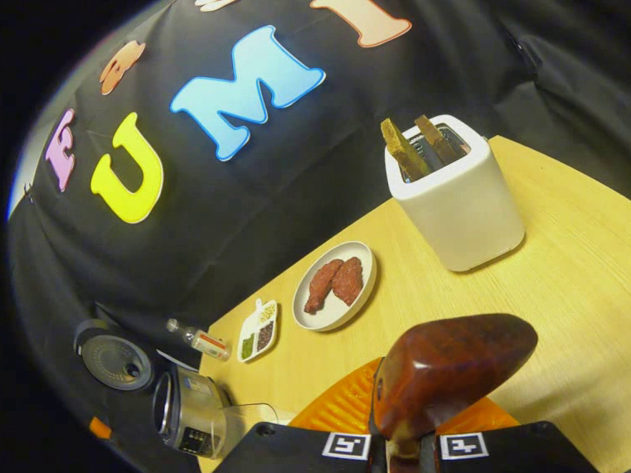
Give the depth of the plate at (335, 286) relative to the camera.
=> ~47.7 cm
what's the real distance the chopstick holder at (453, 199) to the plate at (335, 286)
=> ~30.1 cm
Give me the range from the camera to the dish at (257, 330).
=> ~60.4 cm
